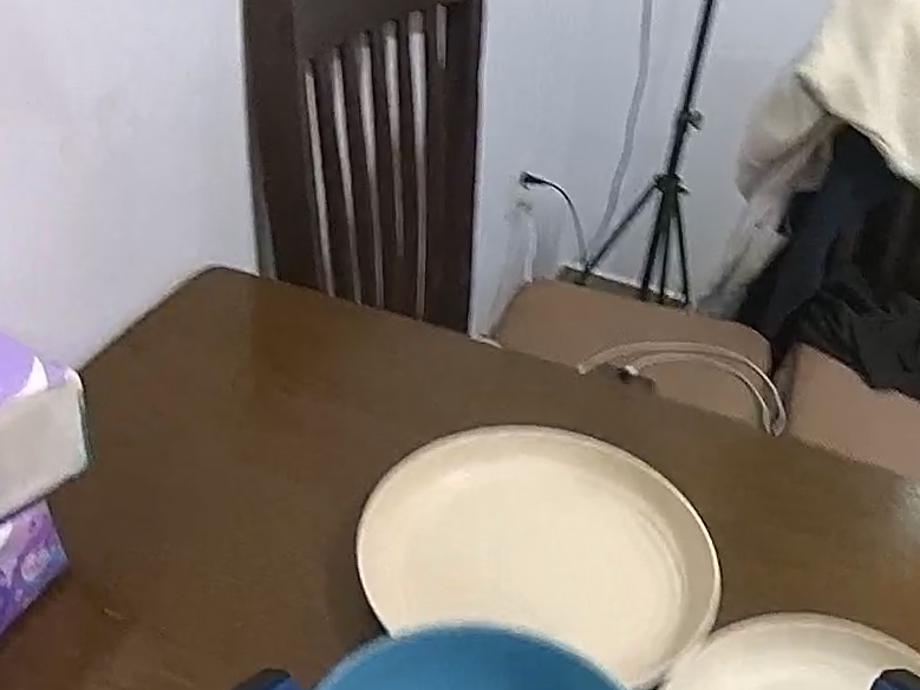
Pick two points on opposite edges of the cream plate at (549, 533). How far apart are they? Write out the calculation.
Physical span ≈ 20.0 cm
Edges: (366, 504), (720, 591)
Span in pixels = √((720 − 366)² + (591 − 504)²) = 365 px
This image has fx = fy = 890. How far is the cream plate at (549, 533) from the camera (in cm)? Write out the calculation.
Distance from the camera = focal length × physical span ÷ span in pixels = 890 × 20.0 ÷ 365 = 48.8 cm
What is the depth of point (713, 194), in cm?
170.7
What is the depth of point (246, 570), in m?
0.46
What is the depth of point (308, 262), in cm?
79.4
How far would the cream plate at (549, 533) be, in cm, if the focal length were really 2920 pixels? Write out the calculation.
Distance from the camera = focal length × physical span ÷ span in pixels = 2920 × 20.0 ÷ 365 = 160.0 cm
